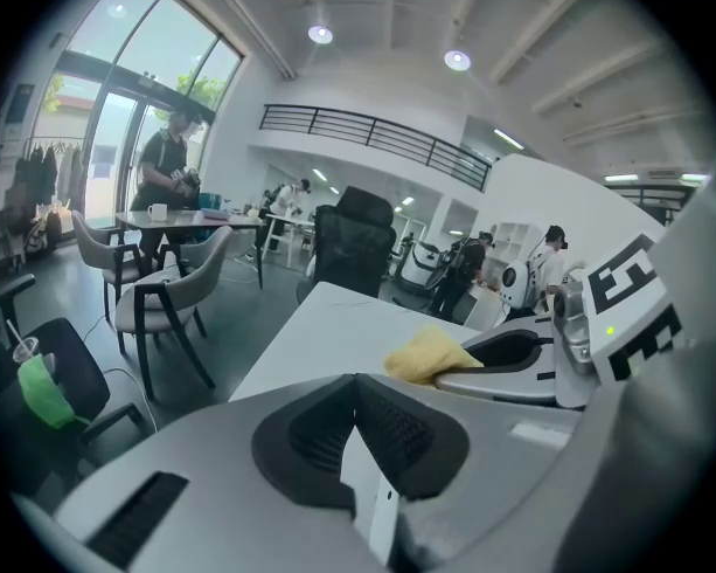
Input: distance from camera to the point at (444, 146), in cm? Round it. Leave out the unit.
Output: 335
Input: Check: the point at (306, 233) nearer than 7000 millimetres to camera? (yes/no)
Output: yes
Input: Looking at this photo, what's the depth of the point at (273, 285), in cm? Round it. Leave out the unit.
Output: 205
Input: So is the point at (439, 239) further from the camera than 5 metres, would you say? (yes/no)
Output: no
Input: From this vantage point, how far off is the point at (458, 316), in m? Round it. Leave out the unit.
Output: 2.70
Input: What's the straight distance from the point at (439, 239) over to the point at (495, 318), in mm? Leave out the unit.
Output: 2690
